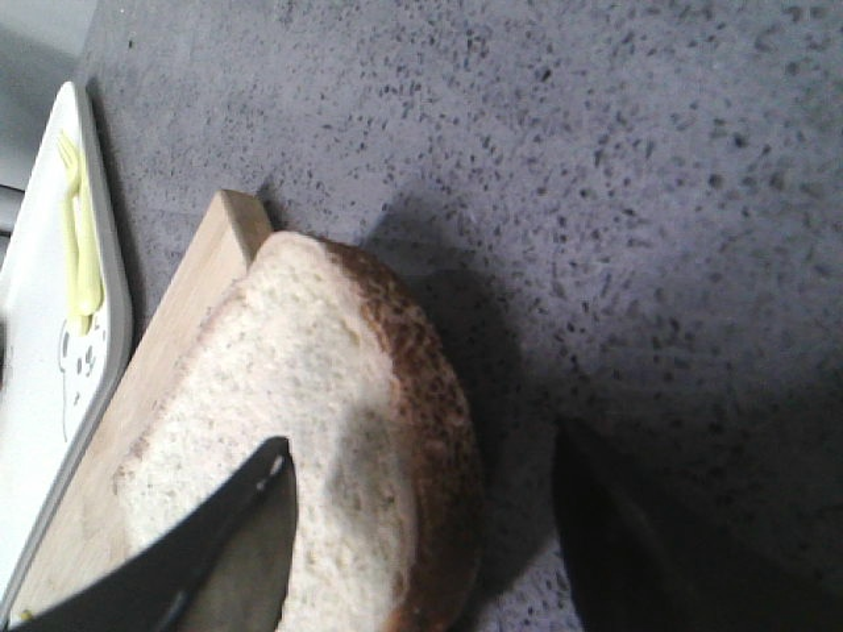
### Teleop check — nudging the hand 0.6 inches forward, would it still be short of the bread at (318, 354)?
yes

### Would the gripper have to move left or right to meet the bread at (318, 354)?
left

